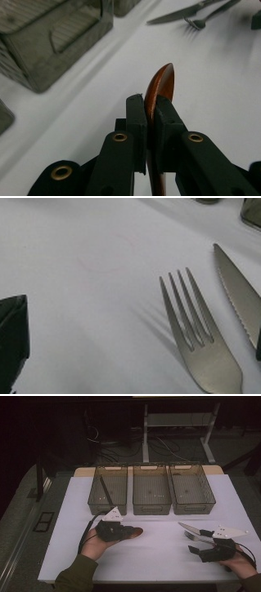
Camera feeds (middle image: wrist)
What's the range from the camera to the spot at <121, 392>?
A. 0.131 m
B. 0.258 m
A
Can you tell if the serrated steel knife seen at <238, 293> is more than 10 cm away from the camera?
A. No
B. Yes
B
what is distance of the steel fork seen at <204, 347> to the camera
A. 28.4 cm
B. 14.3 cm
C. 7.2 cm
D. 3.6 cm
B
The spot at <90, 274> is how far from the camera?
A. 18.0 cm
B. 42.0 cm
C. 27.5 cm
A
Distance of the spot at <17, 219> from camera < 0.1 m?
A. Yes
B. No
B
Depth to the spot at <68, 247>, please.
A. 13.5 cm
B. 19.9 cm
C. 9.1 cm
B
